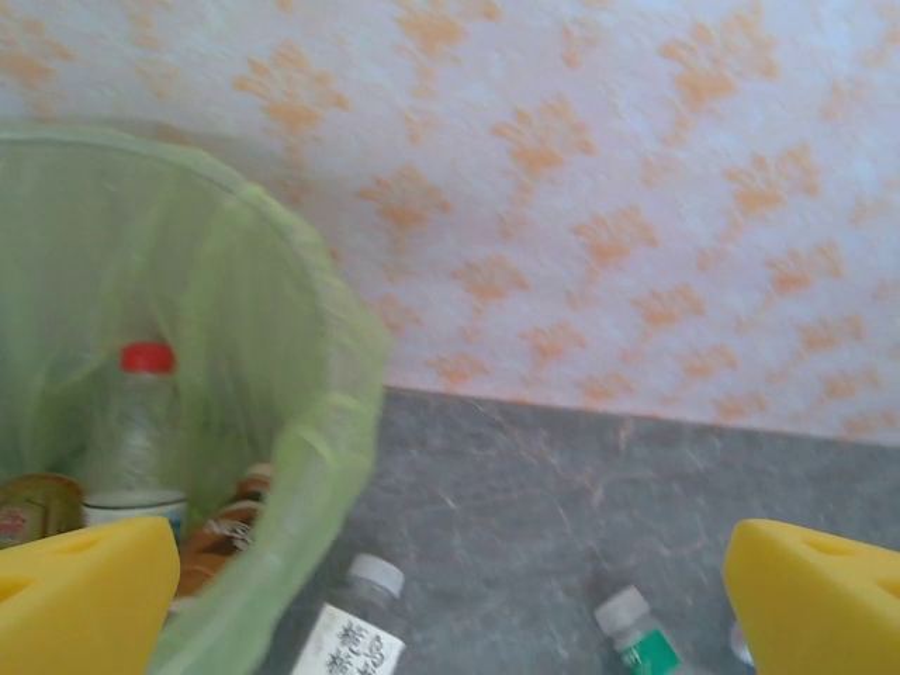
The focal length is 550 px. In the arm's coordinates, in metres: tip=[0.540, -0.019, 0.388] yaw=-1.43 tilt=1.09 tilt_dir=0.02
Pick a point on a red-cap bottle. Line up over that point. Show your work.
Red-cap bottle: at (132, 429)
Where the gripper would land: below the picture
Gap right in the picture ≈ -0.157 m
Gap up in the picture ≈ 0.138 m
Picture right, in the arm's axes = (cos(yaw), sin(yaw)) = (cos(-1.43), sin(-1.43)) = (0.140, -0.990)
Picture up, in the arm's axes = (-sin(yaw), cos(yaw)) = (0.990, 0.140)
Move = gap right · picture right + gap up · picture up = -0.157 · (0.140, -0.990) + 0.138 · (0.990, 0.140) = (0.115, 0.175) m
New position = tip + move = (0.540, -0.019) + (0.115, 0.175) = (0.655, 0.156) m
Length of the move = √(0.115² + 0.175²) = 0.209 m
Lined up already (within 0.02 m)? 0.209 ≥ 0.02, so no
